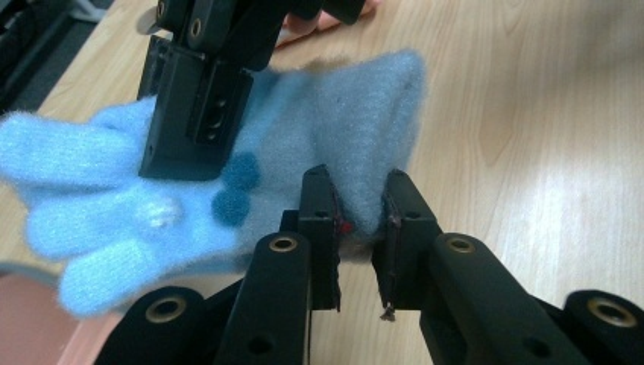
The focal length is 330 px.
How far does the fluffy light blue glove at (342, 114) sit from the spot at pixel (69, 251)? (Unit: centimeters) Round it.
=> 9 cm
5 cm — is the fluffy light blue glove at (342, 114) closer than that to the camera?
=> no
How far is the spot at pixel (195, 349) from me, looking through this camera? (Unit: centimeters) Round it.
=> 5 cm
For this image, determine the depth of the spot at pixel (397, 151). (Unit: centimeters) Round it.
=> 10 cm
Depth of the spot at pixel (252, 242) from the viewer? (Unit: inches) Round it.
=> 4 in
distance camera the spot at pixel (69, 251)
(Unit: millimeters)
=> 93 mm
